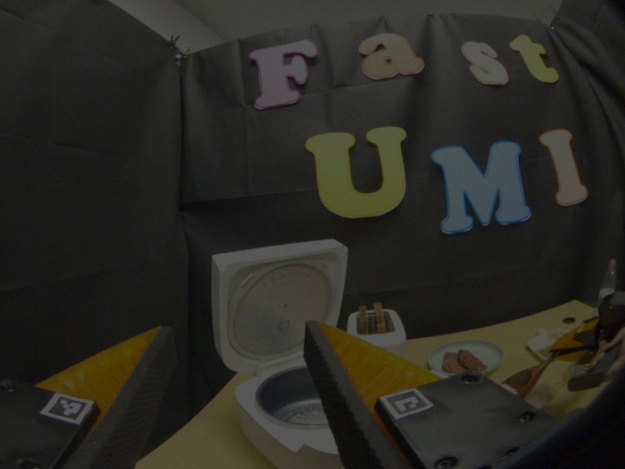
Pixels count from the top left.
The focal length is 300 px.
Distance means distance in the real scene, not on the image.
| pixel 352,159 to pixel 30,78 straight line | 1048 mm |
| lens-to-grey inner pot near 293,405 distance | 515 mm |
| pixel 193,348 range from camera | 1106 mm |
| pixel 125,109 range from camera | 806 mm |
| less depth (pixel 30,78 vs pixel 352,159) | Pixel 30,78 |
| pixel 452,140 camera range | 906 mm |
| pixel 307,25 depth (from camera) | 1022 mm |
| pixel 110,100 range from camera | 729 mm |
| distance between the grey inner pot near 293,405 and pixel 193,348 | 762 mm |
